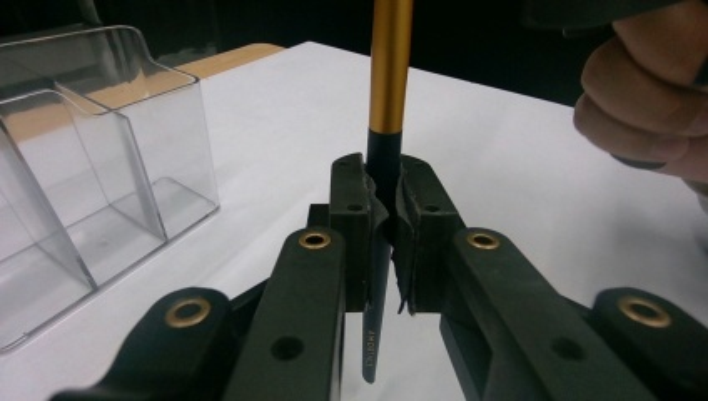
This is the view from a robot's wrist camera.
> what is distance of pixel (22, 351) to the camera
6.2 inches
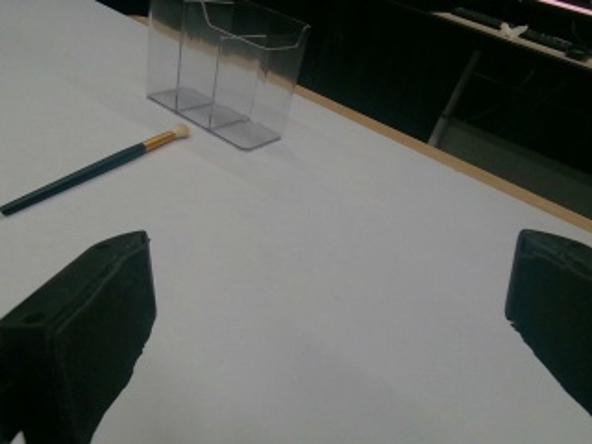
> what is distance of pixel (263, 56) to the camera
11.6 inches
